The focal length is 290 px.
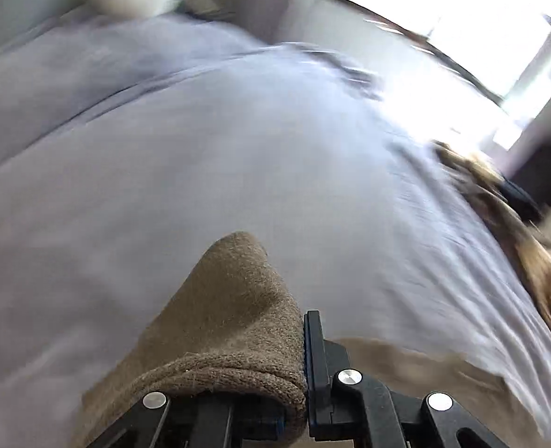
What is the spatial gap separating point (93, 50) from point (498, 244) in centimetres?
111.9

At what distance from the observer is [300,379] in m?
0.072

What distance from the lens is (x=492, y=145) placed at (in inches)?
64.32

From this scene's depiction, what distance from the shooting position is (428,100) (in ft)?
5.249

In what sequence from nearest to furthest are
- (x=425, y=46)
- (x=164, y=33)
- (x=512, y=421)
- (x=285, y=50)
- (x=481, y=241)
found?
(x=512, y=421), (x=481, y=241), (x=164, y=33), (x=285, y=50), (x=425, y=46)

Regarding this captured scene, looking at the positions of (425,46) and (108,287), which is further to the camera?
(425,46)

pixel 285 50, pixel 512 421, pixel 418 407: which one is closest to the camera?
pixel 418 407

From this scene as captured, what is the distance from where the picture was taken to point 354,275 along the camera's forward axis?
341 mm

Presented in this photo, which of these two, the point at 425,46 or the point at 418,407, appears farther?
the point at 425,46

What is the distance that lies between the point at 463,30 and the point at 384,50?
0.654 m

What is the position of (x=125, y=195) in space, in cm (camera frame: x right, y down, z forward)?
(-16.5, -3.4, 28.6)

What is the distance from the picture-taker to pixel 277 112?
22.69 inches

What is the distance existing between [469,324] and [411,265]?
0.476 ft

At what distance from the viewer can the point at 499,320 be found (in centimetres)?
39.9

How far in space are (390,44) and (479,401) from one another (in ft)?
5.919

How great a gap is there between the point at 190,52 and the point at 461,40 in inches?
70.34

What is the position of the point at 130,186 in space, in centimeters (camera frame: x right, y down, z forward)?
(-16.4, -4.5, 29.8)

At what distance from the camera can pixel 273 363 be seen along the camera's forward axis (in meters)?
0.073

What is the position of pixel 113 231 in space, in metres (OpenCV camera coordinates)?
(-0.159, 0.005, 0.252)

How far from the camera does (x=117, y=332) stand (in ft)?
0.627

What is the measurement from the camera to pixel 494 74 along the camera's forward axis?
137.1cm

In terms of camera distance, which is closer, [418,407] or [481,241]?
[418,407]

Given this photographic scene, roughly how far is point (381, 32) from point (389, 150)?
1.193 metres
